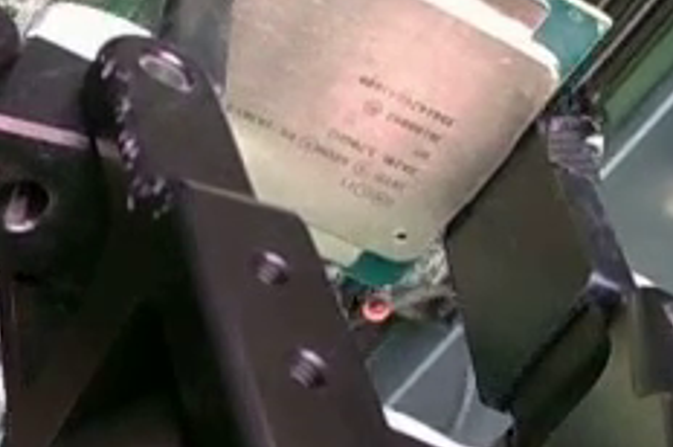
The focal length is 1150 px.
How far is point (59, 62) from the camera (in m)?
0.116
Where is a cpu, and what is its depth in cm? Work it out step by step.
Pixel: (393, 82)
Edge pixels: (232, 3), (504, 159)
Size in the image = sqrt((504 - 232)^2 + (159 - 3)^2) = 314 px
Actual size ≈ 4.2 cm
Distance = focal length * actual size / size in the image = 1150 * 4.2 / 314 = 15.4 cm
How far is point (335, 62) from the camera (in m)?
0.144
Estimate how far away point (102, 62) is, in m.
0.112
